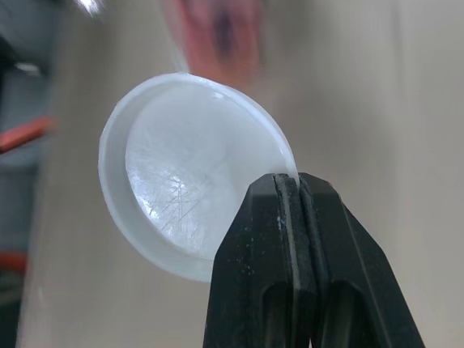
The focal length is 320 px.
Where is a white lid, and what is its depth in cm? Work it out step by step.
Location: (186, 141)
Endpoints: (125, 236), (245, 96)
Span in the image = √((245 - 125)² + (236 - 96)²) = 184 px
True span ≈ 6.5 cm
Distance from the camera = focal length · true span / span in the image = 320 · 6.5 / 184 = 11.3 cm
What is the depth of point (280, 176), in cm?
8.4
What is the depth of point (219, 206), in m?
0.111
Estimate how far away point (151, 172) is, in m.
0.115
